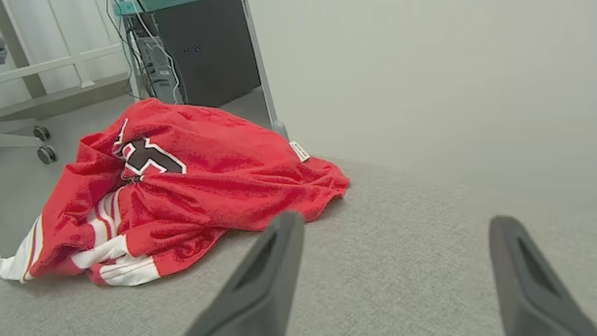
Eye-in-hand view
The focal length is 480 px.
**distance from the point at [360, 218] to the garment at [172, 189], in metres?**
Straight line: 0.148 metres.

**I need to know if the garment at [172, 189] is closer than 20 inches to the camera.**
yes

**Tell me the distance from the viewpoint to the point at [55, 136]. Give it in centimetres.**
239.7 centimetres.

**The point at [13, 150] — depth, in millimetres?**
Maybe 2422 millimetres.

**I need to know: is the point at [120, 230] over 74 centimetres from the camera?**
no

